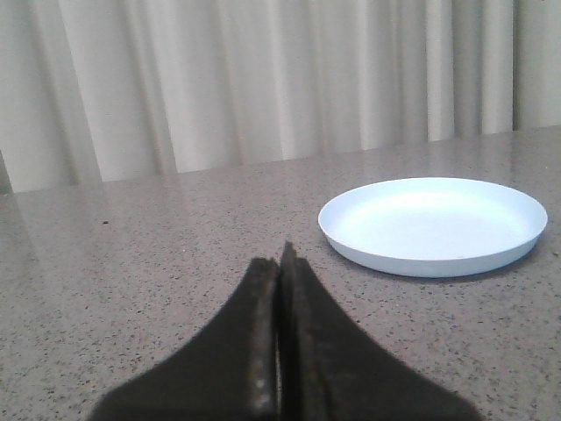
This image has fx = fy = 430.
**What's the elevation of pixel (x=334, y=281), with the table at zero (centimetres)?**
It's 0.0 cm up.

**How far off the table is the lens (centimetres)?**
The camera is at 16.7 cm.

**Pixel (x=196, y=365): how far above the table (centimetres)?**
It's 12.3 cm up.

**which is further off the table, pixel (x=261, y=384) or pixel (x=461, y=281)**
Pixel (x=261, y=384) is higher.

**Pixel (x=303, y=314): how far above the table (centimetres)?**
Its height is 11.6 cm.

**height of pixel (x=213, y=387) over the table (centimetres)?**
Its height is 12.4 cm.

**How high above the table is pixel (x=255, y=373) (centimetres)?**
Its height is 12.1 cm.

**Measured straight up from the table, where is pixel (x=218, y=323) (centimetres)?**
It's 11.9 cm up.

